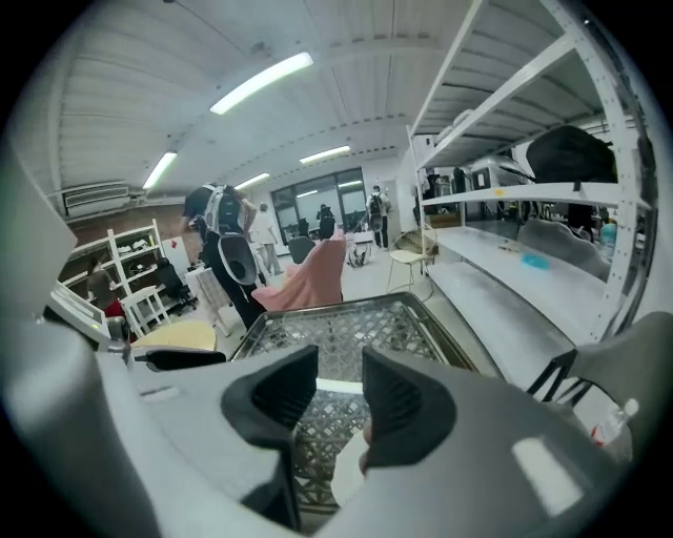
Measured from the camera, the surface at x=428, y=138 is 3.46 m away.
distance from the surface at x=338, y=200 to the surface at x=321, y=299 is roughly 4.36 m
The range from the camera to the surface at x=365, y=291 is 2.05 m.
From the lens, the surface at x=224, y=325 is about 1.47 m away.
